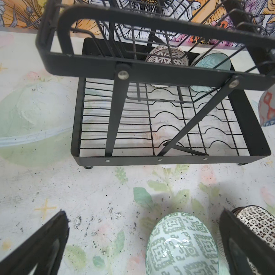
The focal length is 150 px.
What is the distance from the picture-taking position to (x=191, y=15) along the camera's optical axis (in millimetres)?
492

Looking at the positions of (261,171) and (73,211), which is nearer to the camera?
(73,211)

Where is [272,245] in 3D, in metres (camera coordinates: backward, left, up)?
(-0.269, -0.240, -0.179)

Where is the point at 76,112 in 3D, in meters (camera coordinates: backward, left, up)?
(-0.291, 0.112, 0.043)

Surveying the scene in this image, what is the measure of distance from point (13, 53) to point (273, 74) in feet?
1.720

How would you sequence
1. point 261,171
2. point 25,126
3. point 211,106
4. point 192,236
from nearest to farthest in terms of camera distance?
point 211,106 → point 192,236 → point 25,126 → point 261,171

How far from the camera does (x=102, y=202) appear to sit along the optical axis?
0.298 m

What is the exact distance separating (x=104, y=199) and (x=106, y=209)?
0.61 inches

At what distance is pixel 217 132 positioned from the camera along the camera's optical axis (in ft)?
1.271

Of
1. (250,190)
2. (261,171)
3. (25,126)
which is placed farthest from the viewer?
(261,171)

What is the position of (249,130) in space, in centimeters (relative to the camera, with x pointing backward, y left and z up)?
(-37.2, -28.2, 1.8)

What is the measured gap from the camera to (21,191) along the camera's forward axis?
11.14 inches

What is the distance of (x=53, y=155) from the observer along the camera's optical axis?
0.316 metres

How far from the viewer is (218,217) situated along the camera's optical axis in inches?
12.79

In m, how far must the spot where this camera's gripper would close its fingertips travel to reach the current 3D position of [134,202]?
0.223

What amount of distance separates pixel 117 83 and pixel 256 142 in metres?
0.384

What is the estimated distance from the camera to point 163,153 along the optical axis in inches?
10.89

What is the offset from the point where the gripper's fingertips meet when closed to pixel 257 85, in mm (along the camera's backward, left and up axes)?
(-41, -108, 93)

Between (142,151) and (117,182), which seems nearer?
(117,182)

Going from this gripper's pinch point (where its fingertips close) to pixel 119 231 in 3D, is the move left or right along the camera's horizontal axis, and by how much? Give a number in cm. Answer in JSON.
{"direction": "left", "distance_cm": 3.6}

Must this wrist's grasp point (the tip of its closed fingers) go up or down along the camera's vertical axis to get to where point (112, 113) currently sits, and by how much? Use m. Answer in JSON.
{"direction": "up", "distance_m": 0.071}

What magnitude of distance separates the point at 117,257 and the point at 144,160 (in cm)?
15.9

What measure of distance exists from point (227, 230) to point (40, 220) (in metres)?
0.293

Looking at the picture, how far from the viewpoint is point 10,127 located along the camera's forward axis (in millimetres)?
323

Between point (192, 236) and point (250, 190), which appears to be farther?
point (250, 190)

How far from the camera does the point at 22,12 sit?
42.4 cm

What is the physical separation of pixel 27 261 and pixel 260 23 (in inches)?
33.03
